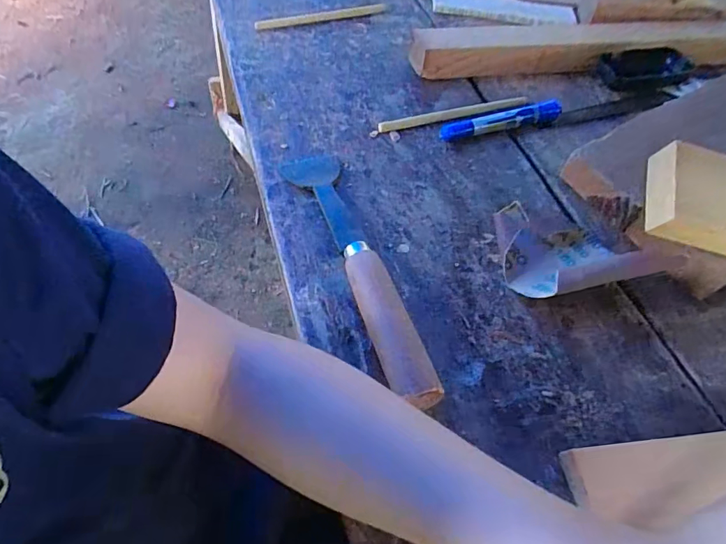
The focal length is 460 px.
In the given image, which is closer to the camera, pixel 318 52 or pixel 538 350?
pixel 538 350

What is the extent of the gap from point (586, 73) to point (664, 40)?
10.9 centimetres

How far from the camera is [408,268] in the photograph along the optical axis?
1.268 feet

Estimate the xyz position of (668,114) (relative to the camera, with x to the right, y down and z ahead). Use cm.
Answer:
(29.5, -15.3, 44.6)

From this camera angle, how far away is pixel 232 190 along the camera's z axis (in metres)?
1.365

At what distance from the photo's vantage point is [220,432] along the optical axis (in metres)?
0.247

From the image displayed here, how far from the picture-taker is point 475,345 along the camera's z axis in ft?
1.141

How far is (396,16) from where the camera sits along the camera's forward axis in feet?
1.989

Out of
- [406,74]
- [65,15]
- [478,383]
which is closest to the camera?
[478,383]

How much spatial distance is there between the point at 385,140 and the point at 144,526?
0.385 meters

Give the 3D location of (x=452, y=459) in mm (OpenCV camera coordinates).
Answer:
(38, 80, 196)

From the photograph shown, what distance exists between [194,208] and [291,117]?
3.232ft

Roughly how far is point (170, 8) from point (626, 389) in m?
2.285

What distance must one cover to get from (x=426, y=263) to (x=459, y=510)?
23.2 centimetres

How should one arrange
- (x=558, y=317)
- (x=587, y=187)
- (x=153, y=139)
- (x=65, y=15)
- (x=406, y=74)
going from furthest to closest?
1. (x=65, y=15)
2. (x=153, y=139)
3. (x=406, y=74)
4. (x=587, y=187)
5. (x=558, y=317)

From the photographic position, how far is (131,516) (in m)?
0.293

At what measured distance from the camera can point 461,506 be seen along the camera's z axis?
0.596 feet

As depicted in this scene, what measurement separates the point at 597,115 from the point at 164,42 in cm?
184.9

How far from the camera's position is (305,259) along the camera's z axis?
38.5 centimetres

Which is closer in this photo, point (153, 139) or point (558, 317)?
point (558, 317)

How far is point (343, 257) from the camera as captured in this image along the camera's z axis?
15.16 inches

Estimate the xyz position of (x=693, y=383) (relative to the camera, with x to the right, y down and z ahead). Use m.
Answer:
(0.246, 0.083, 0.344)

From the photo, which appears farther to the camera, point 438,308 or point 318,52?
point 318,52
